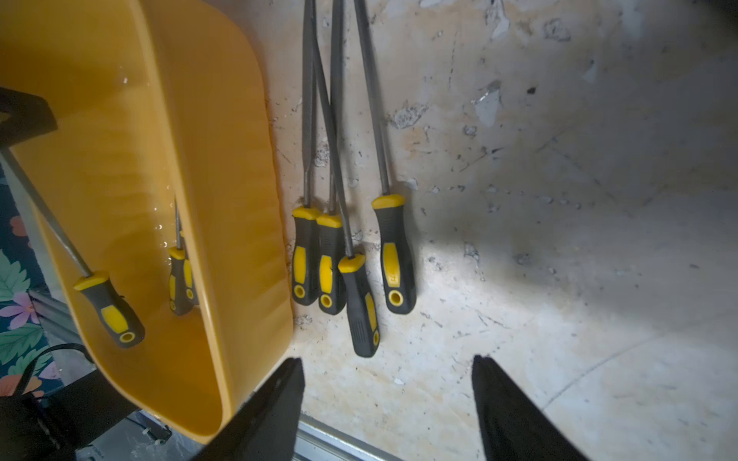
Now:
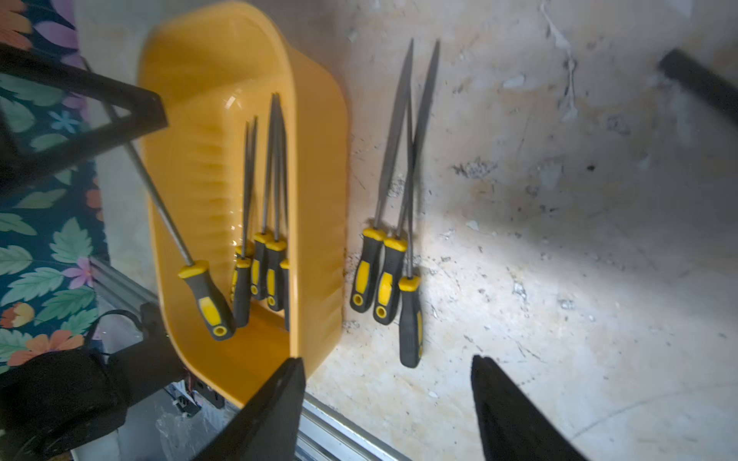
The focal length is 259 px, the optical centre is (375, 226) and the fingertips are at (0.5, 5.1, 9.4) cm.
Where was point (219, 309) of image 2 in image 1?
[125, 315]
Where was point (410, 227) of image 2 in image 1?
[342, 198]
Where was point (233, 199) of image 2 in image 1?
[155, 193]
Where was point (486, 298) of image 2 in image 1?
[438, 267]
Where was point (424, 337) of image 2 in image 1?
[380, 321]
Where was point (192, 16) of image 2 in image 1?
out of view
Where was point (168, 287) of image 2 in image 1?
[75, 303]
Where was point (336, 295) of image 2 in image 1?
[278, 289]
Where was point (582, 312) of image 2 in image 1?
[541, 266]
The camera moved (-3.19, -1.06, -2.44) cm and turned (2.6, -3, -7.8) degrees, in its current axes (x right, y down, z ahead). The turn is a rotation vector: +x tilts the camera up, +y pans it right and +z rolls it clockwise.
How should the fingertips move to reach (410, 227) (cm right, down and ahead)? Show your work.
In image 1: (342, 198)
Lens distortion: small
Without the rotation = (342, 198) rotated by (-2.6, 3, 7.8) degrees = (359, 207)
Shift in x = 359 - 410 = -51 px
Pixels from centre = 359 - 375 = -16 px
Depth = (focal length · move right - pixels from centre · move ahead) / shift = (259 · (-3.19) - (-16) · (-2.44)) / (-51) = (-826.21 - 39.04) / (-51) = -865.25 / (-51) = 17.0 cm
Right of the camera = (x - centre x) · depth / focal length = (410 - 375) · 17.0 / 259 = 2.3 cm
Down from the camera = (y - centre y) · depth / focal length = (227 - 226) · 17.0 / 259 = 0.1 cm
From the fingertips = (right, down, depth) - fingertips = (2.3, 0.1, 17.0) - (0.5, 5.1, 9.4) = (1.8, -5.0, 7.6) cm
Would the fingertips close on that exact spot? no
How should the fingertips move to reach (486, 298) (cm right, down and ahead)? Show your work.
In image 1: (438, 267)
Lens distortion: small
Without the rotation = (438, 267) rotated by (-2.6, 3, 7.8) degrees = (446, 289)
Shift in x = 446 - 486 = -40 px
Pixels from centre = 446 - 375 = 71 px
Depth = (focal length · move right - pixels from centre · move ahead) / shift = (259 · (-3.19) - 71 · (-2.44)) / (-40) = (-826.21 - (-173.24)) / (-40) = -652.97 / (-40) = 16.3 cm
Right of the camera ≈ 7.0 cm
Down from the camera ≈ 4.2 cm
From the fingertips = (right, down, depth) - fingertips = (7.0, 4.2, 16.3) - (0.5, 5.1, 9.4) = (6.5, -0.9, 6.9) cm
Would the fingertips close on that exact spot? no
